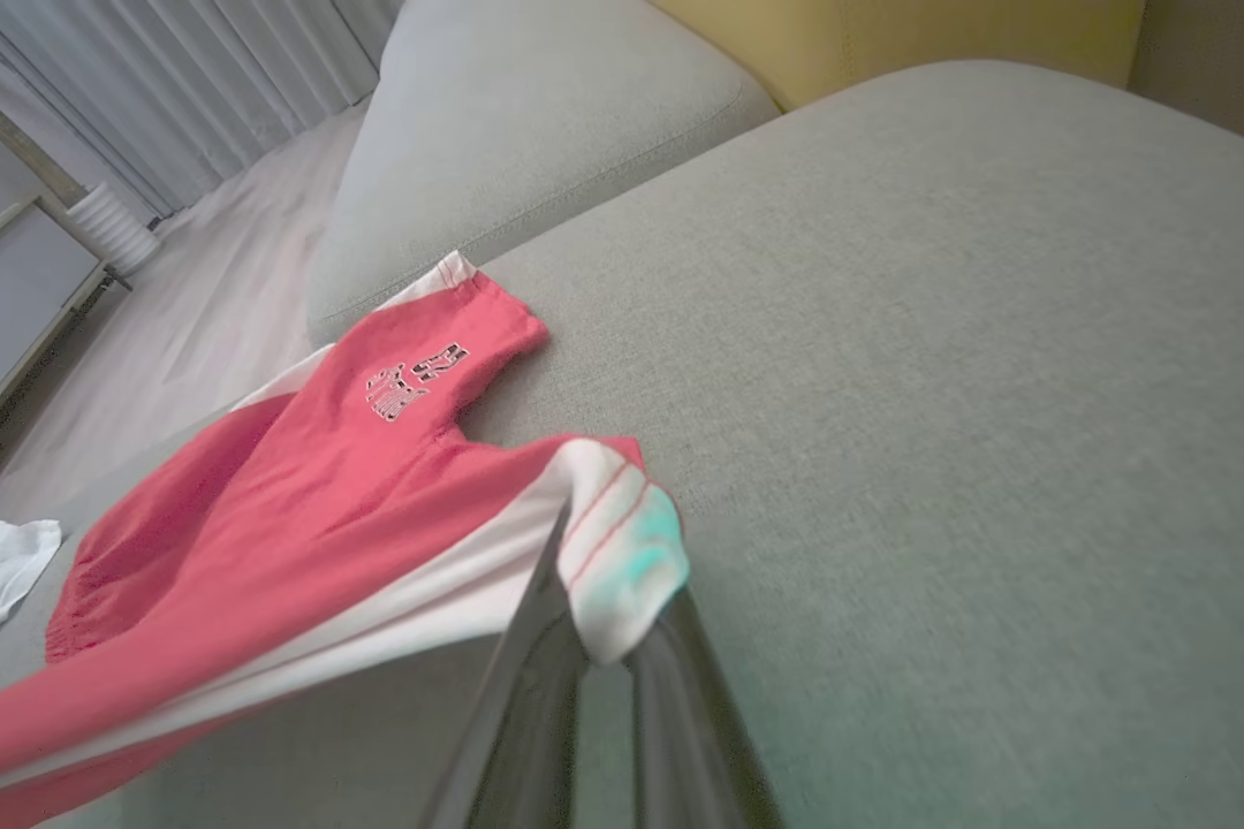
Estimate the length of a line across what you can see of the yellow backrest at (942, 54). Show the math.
Actual span ≈ 37.8 cm
Endpoints: (729, 54), (1132, 54)
Apparent span = 1132 - 729 = 403 px
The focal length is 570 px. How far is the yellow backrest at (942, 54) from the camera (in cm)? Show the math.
Depth = focal length × actual span / apparent span = 570 × 37.8 / 403 = 53.5 cm
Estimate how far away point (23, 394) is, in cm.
229.4
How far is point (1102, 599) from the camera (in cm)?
15.7
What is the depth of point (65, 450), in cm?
170.1
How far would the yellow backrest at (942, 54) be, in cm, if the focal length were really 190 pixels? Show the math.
Depth = focal length × actual span / apparent span = 190 × 37.8 / 403 = 17.8 cm
